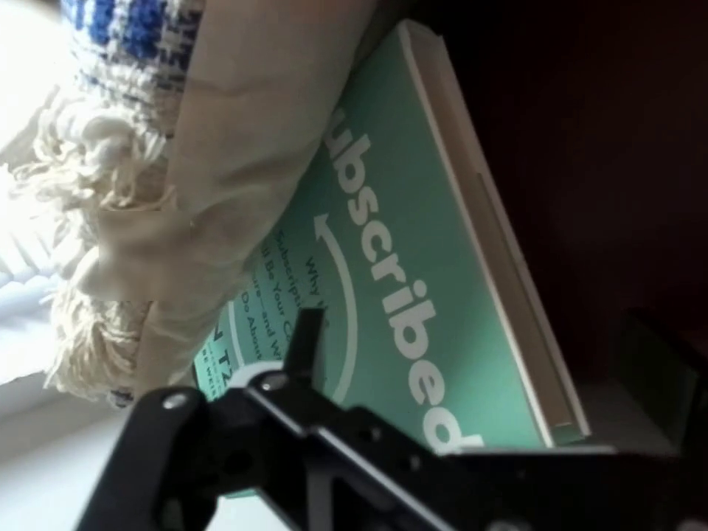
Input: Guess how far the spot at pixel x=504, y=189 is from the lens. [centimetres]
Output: 20.2cm.
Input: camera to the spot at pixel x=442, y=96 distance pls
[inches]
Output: 7.6in.
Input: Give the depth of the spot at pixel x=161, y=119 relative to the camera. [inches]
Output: 6.5in.
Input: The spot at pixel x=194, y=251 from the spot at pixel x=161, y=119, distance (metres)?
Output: 0.045m.
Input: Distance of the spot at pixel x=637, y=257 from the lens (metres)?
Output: 0.168m.
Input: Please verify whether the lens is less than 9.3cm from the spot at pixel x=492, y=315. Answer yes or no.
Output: No.
